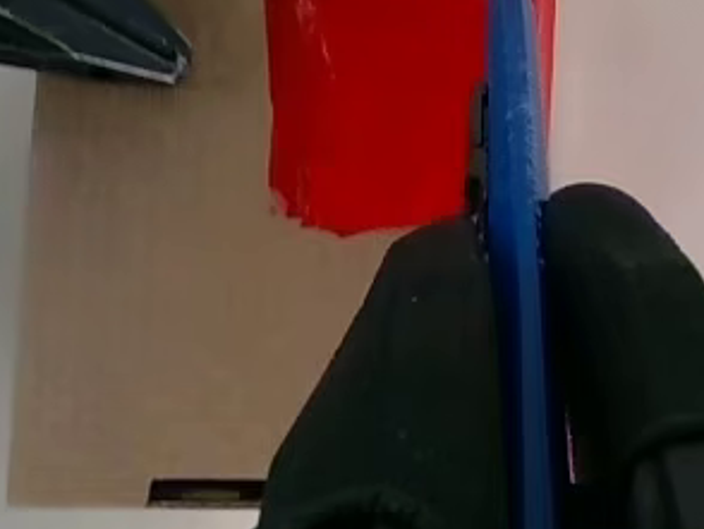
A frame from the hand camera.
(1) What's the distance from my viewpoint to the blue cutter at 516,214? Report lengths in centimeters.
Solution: About 8.3 centimeters.
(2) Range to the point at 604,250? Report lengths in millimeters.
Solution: About 73 millimeters.
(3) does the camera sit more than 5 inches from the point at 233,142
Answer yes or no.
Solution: Yes.
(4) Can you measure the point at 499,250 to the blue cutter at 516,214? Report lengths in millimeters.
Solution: About 4 millimeters.
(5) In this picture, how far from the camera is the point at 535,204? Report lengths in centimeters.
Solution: About 8.6 centimeters.
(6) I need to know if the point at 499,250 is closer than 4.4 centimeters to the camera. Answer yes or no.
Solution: No.
